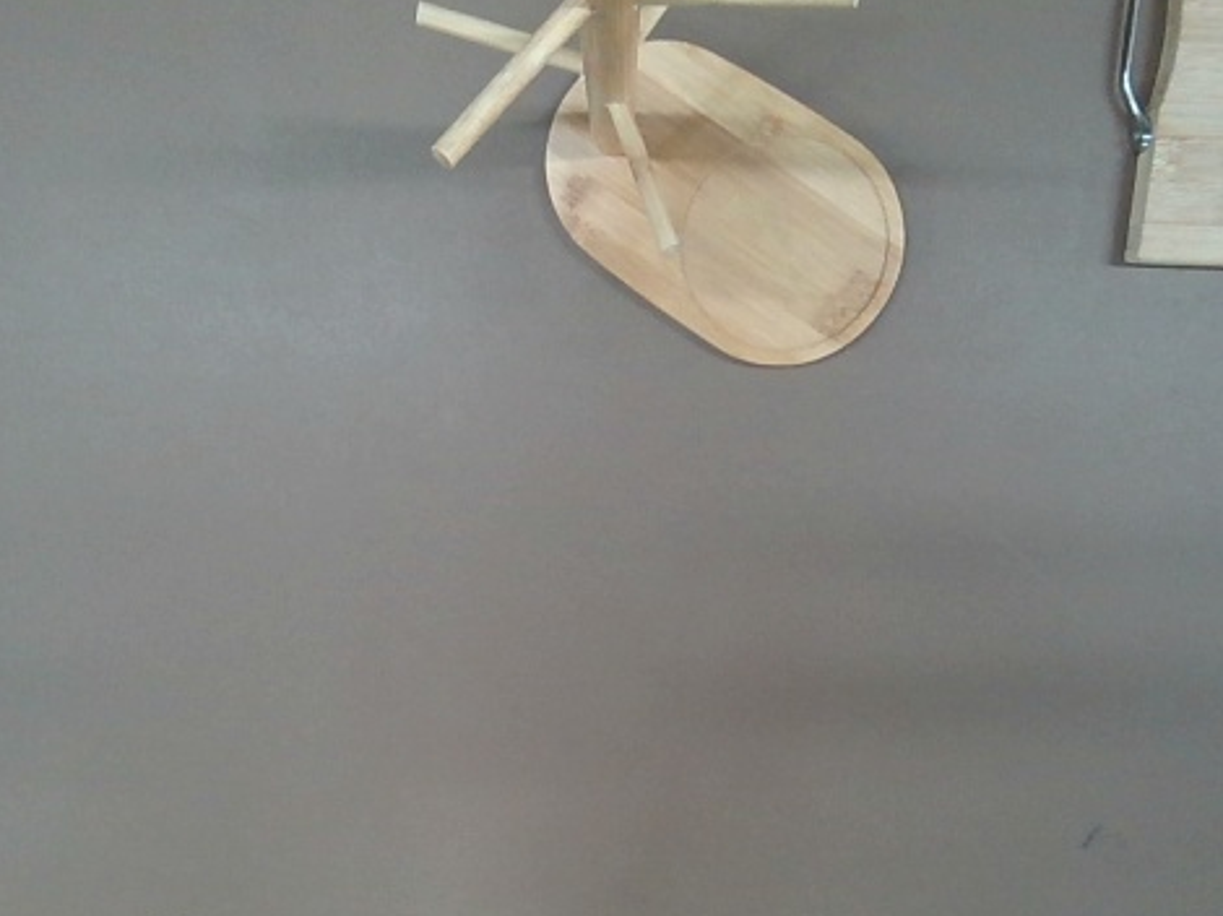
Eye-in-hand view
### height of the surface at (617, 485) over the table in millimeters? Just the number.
0

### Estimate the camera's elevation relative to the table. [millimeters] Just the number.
626

